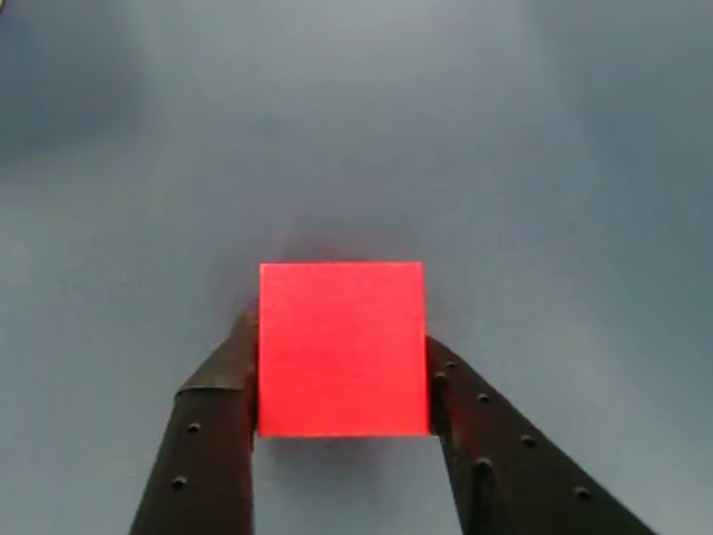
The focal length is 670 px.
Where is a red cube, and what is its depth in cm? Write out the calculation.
Location: (341, 318)
Edges: (342, 262), (342, 437)
Size in the image = 437 − 262 = 175 px
True size ≈ 3.4 cm
Distance from the camera = focal length × true size ÷ size in the image = 670 × 3.4 ÷ 175 = 13.0 cm
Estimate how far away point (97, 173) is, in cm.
17.8
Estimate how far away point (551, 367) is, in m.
0.169
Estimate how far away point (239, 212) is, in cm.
17.7
